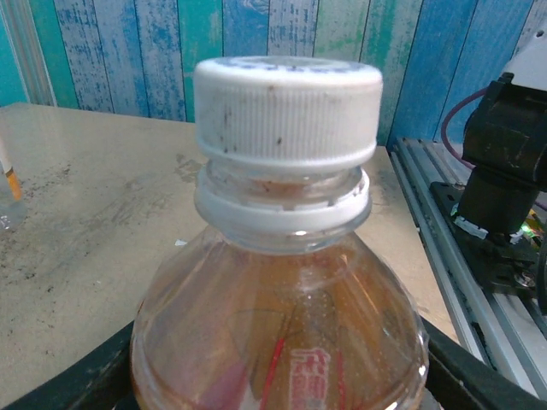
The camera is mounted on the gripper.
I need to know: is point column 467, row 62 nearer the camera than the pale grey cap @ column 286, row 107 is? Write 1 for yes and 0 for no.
0
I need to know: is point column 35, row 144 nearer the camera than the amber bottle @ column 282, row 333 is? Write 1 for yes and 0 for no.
0
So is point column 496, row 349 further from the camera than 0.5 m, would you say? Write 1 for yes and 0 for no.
0
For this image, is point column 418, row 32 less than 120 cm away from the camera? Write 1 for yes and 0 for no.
1
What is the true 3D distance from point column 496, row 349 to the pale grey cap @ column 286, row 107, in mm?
281 mm.
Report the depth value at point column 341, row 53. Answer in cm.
57.5 cm.
